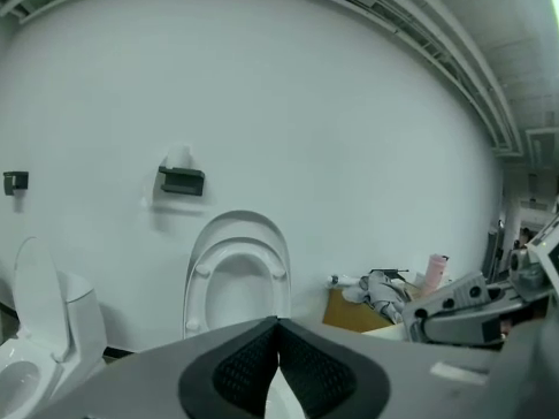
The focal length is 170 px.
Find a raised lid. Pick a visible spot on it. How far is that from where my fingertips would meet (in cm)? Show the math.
Where the fingertips would meet: at (282, 312), depth ~ 11.0 cm
Raised lid: at (238, 266), depth ~ 60.6 cm
Ahead = object depth - fingertip depth = 60.6 - 11.0 = 49.6 cm
Right of the fingertips ~ -12.2 cm
Down from the fingertips ~ 6.8 cm
Straight-line distance = sqrt(ahead**2 + right**2 + down**2) = sqrt(49.6**2 + (-12.2)**2 + 6.8**2) = 51.5 cm
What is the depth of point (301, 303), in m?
0.93
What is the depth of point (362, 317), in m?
0.66
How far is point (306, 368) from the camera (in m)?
0.07
